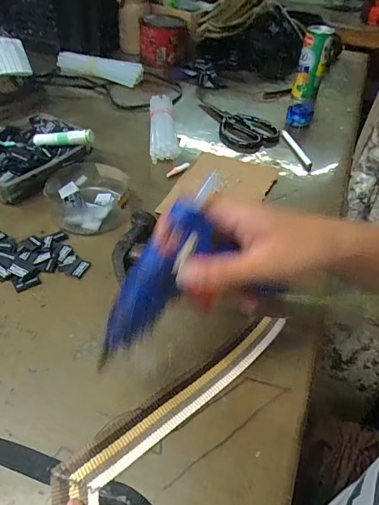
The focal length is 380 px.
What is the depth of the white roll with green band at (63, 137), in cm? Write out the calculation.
Opposite edges: (32, 141), (94, 136)
Real size ≈ 8.5 cm
Size in pixels = √((94 − 32)² + (141 − 136)²) = 62 px
Distance from the camera = focal length × real size ÷ size in pixels = 380 × 8.5 ÷ 62 = 52.1 cm
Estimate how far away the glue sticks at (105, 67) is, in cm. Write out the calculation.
Opposite edges: (56, 63), (143, 77)
Real size ≈ 18.1 cm
Size in pixels = √((143 − 56)² + (77 − 63)²) = 88 px
Distance from the camera = focal length × real size ÷ size in pixels = 380 × 18.1 ÷ 88 = 78.2 cm
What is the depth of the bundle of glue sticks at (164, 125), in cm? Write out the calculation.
Opposite edges: (156, 95), (165, 160)
Real size ≈ 10.7 cm
Size in pixels = √((165 − 156)² + (160 − 95)²) = 66 px
Distance from the camera = focal length × real size ÷ size in pixels = 380 × 10.7 ÷ 66 = 61.6 cm
